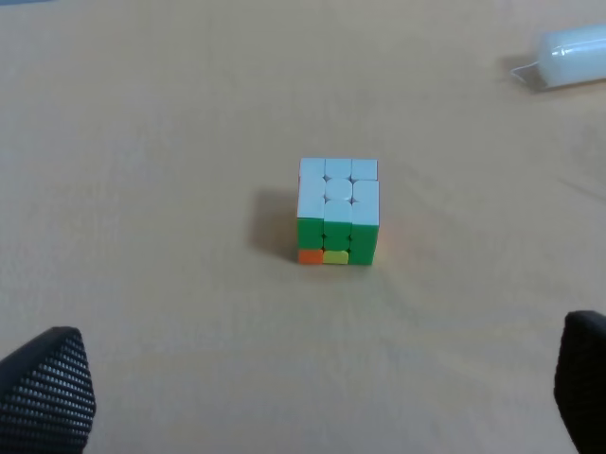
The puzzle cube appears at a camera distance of 13 in.
